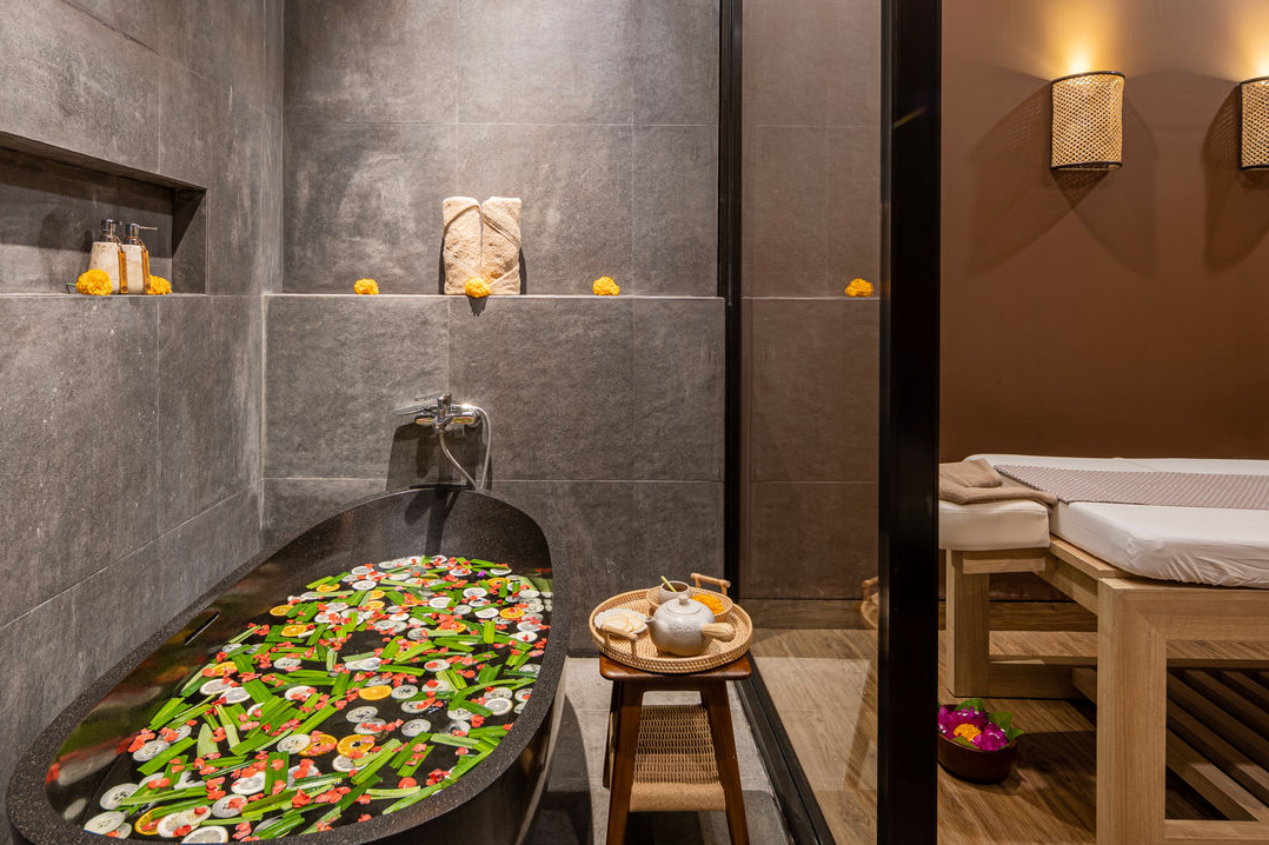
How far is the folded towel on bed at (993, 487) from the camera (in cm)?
233.4
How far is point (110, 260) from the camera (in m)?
2.158
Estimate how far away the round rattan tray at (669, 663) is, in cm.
175.6
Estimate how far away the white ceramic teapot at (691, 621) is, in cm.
174.0
